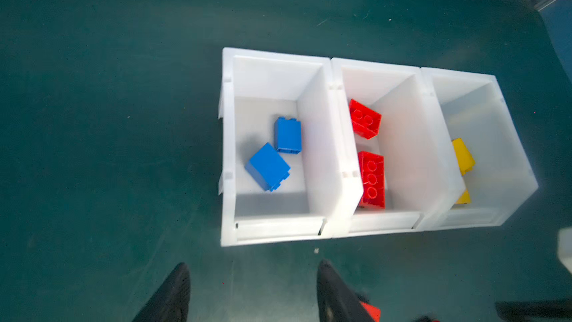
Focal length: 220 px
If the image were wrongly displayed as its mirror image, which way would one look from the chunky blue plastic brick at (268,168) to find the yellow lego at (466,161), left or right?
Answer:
Left.
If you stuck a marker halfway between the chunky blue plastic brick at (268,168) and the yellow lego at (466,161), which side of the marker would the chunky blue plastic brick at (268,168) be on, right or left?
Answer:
Left.
